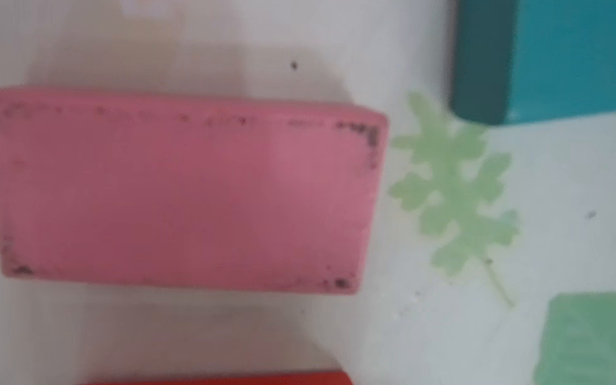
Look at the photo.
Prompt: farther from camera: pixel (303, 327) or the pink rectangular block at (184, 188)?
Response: pixel (303, 327)

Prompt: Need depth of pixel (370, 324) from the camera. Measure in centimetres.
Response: ~9.4 centimetres

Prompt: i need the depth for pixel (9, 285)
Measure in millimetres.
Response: ~75 millimetres

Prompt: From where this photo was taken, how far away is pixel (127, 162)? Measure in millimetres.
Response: ~60 millimetres

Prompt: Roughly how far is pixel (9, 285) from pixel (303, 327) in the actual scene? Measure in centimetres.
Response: ~6.3 centimetres

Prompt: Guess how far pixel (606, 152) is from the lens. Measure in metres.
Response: ~0.094 metres

